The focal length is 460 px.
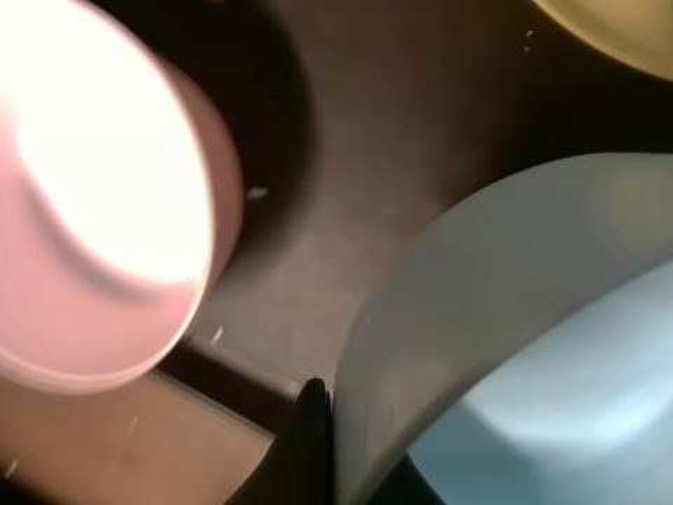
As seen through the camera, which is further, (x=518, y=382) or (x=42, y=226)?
(x=42, y=226)

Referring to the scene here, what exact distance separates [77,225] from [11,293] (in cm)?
3.5

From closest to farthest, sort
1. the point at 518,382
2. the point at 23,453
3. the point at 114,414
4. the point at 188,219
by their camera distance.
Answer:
the point at 518,382 → the point at 188,219 → the point at 114,414 → the point at 23,453

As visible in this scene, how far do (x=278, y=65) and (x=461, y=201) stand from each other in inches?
3.06

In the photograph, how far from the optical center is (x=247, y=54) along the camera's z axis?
0.511ft

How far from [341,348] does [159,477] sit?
121 mm

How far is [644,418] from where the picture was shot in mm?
133

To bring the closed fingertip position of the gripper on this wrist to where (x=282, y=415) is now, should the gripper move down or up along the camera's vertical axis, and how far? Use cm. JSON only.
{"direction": "down", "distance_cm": 3.4}

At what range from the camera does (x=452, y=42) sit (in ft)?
0.466

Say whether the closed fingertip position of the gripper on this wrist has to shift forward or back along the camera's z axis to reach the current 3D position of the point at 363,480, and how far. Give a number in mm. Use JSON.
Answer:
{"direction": "back", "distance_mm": 37}

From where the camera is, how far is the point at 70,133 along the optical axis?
6.52 inches

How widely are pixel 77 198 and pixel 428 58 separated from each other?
0.141 m

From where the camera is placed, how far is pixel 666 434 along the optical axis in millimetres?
130

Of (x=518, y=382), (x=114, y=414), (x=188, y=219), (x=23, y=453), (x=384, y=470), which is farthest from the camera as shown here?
(x=23, y=453)

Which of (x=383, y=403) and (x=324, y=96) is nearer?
(x=383, y=403)

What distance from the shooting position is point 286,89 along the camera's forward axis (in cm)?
15.6

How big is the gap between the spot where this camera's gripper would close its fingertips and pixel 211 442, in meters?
0.135

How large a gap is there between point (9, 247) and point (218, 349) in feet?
0.295

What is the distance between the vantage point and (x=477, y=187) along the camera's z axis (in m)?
0.151

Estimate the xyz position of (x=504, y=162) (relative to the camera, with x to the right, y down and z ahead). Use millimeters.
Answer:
(54, -29, 148)

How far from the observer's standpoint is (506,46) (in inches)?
5.48

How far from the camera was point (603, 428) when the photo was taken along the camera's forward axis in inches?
5.37

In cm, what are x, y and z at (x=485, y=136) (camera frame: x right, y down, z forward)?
(4.8, -3.7, 14.7)

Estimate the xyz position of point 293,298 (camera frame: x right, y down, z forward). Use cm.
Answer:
(-1.7, 1.8, 17.6)

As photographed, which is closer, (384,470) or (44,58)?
(384,470)

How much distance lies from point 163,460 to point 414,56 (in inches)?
8.14

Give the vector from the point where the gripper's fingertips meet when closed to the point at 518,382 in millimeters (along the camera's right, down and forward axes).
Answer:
(57, 5, 45)
